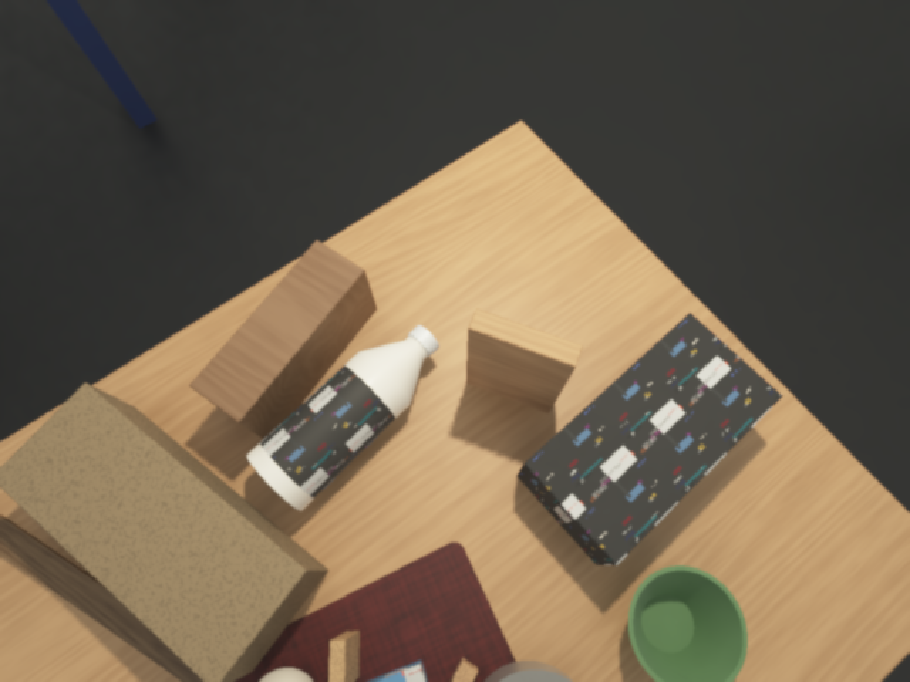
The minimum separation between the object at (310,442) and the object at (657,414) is 12 cm.
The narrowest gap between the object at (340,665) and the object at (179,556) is 4 cm.
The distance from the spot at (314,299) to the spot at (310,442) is 13 cm.
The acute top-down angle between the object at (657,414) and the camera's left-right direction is 41°.
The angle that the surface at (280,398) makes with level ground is 90°.
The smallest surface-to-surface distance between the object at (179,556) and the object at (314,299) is 5 cm.
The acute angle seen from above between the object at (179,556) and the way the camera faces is 53°.
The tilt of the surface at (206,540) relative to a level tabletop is 0°.
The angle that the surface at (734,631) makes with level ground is 68°.
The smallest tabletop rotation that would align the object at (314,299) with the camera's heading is 35°.
